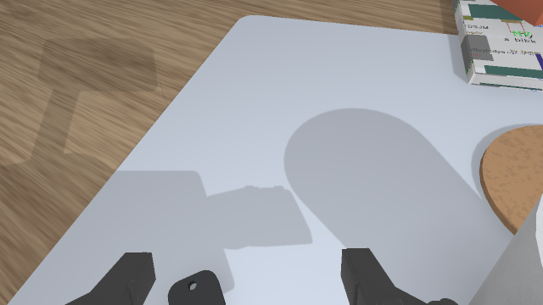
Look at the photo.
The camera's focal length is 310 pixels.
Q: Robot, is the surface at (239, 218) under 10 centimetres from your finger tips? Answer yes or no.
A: Yes.
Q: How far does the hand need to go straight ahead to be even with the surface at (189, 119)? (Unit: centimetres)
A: 12.5
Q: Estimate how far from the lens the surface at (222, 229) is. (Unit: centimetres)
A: 16.5
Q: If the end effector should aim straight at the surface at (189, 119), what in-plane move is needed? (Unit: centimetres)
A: 5.0 left, 2.8 up
